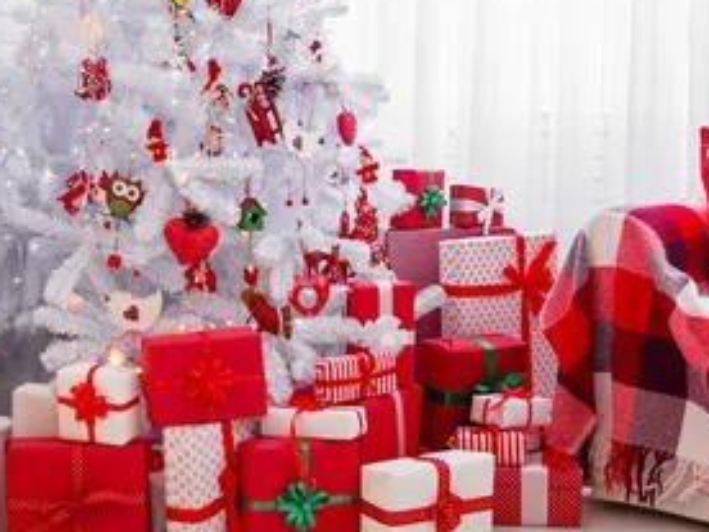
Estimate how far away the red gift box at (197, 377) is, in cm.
225.4
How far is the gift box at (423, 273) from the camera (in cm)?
305.7
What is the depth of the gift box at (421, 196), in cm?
311.7
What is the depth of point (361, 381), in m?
2.441
